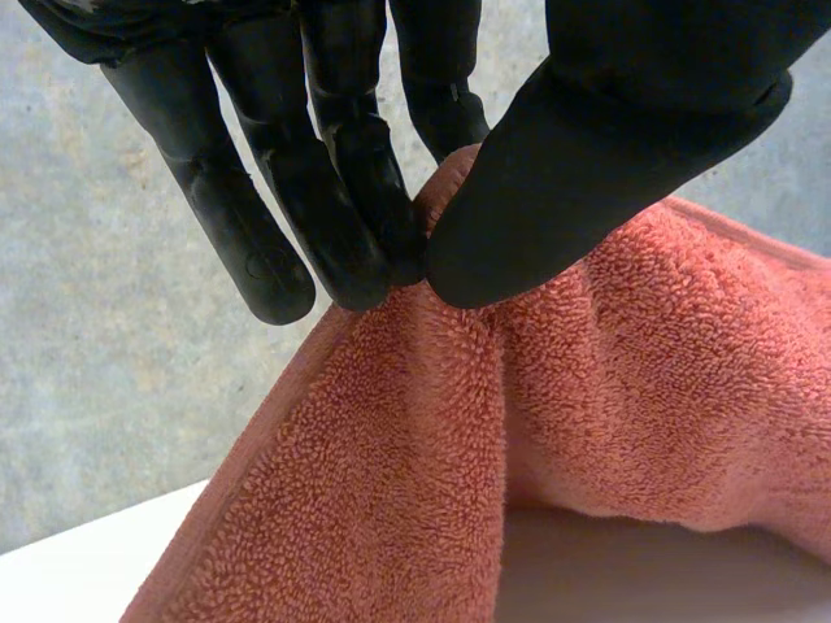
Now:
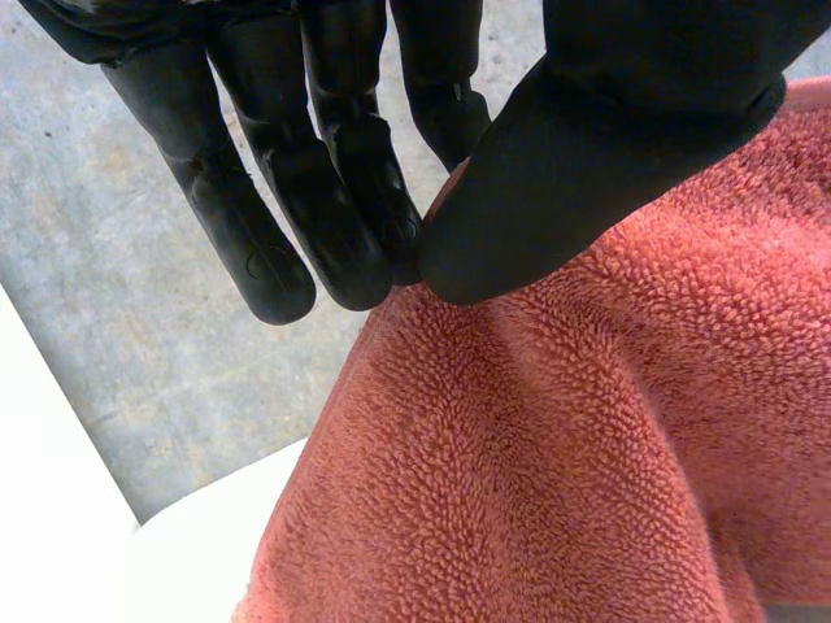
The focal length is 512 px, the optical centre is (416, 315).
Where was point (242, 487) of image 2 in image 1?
[77, 548]
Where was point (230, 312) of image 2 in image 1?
[101, 354]
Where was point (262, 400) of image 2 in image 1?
[122, 451]
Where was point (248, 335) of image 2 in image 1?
[118, 381]
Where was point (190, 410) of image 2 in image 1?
[35, 455]
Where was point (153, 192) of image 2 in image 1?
[35, 219]
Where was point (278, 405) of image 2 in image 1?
[139, 458]
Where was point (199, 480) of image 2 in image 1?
[32, 533]
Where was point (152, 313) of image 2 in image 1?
[10, 345]
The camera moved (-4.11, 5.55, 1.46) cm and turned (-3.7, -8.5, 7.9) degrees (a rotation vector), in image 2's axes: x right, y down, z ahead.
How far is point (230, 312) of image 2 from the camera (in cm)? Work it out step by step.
Same point in image 1: (101, 354)
Lens distortion: small
Corrected for the turn = (101, 354) rotated by (3.7, 8.5, -7.9) degrees = (204, 354)
Parallax in y = 354 - 312 = 42 px
Pixels from centre = 354 - 315 = 39 px
Depth = (focal length * move down - pixels from centre * move ahead) / parallax = (512 * 5.55 - 39 * 1.46) / 42 = (2841.6 - 56.94) / 42 = 2784.66 / 42 = 66.3 cm
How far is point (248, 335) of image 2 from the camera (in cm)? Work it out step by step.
Same point in image 1: (118, 381)
Lens distortion: small
Corrected for the turn = (118, 381) rotated by (3.7, 8.5, -7.9) degrees = (222, 377)
Parallax in y = 377 - 335 = 42 px
Pixels from centre = 377 - 315 = 62 px
Depth = (focal length * move down - pixels from centre * move ahead) / parallax = (512 * 5.55 - 62 * 1.46) / 42 = (2841.6 - 90.52) / 42 = 2751.08 / 42 = 65.5 cm
